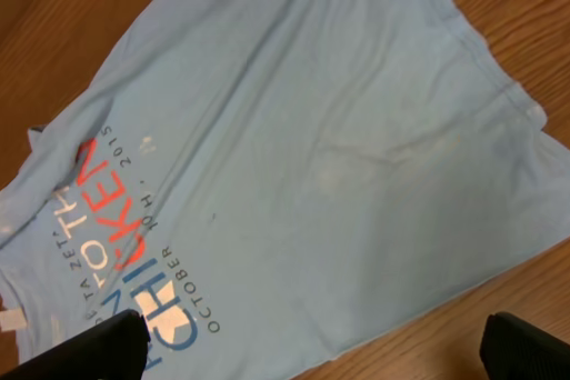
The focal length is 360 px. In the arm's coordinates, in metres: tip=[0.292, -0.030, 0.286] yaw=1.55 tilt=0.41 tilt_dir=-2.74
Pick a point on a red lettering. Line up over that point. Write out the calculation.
Red lettering: pixel (107, 199)
Going straight down, the gripper lands at: (365, 217)
Gap right in the image ≈ -0.318 m
Gap up in the image ≈ 0.014 m
Image right, in the arm's axes = (cos(yaw), sin(yaw)) = (cos(1.55), sin(1.55)) = (0.021, 1.000)
Image up, in the arm's axes = (-sin(yaw), cos(yaw)) = (-1.000, 0.021)
Move = gap right * image right + gap up * image up = -0.318 * (0.021, 1.000) + 0.014 * (-1.000, 0.021) = (-0.021, -0.318) m
Goal = tip + move = (0.292, -0.030) + (-0.021, -0.318) = (0.271, -0.348) m
Length of the move = sqrt((-0.021)^2 + (-0.318)^2) = 0.319 m
Lined up before the move (within 0.02 m)? 0.319 >= 0.02, so no
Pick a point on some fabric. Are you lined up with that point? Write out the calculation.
Fabric: pixel (299, 170)
Going straight down, the gripper lands at: (365, 217)
Gap right in the image ≈ -0.072 m
Gap up in the image ≈ 0.050 m
Image right, in the arm's axes = (cos(yaw), sin(yaw)) = (cos(1.55), sin(1.55)) = (0.021, 1.000)
Image up, in the arm's axes = (-sin(yaw), cos(yaw)) = (-1.000, 0.021)
Move = gap right * image right + gap up * image up = -0.072 * (0.021, 1.000) + 0.050 * (-1.000, 0.021) = (-0.052, -0.071) m
Goal = tip + move = (0.292, -0.030) + (-0.052, -0.071) = (0.240, -0.101) m
Length of the move = sqrt((-0.052)^2 + (-0.071)^2) = 0.088 m
Lined up (within 0.02 m)? 0.088 >= 0.02, so no
